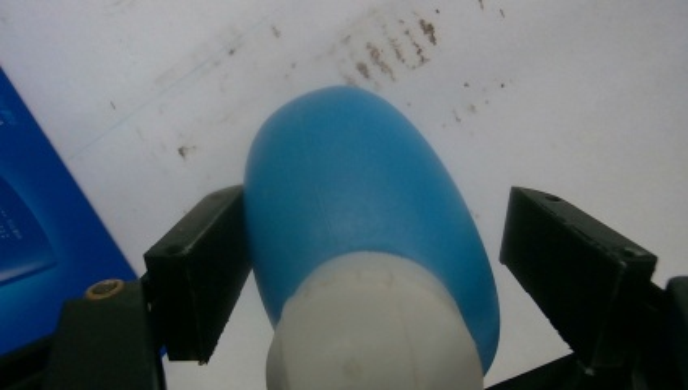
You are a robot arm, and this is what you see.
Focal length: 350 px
What is the distance between the camera and the spot at pixel <249, 134>, in millimeters?
236 millimetres.
Distance, the spot at pixel <523, 325> to the spot at pixel <249, 134>, in millimeters?
230 millimetres.
The spot at pixel <515, 20> — depth, in millimeters?
207 millimetres.
If you measured straight from the spot at pixel <515, 20> to the spot at pixel <47, 181> with a ruler, what would you get, in millimeters?
316 millimetres.
Along the viewing direction, how far away is the spot at pixel <523, 325>, in millimeters?
243 millimetres.
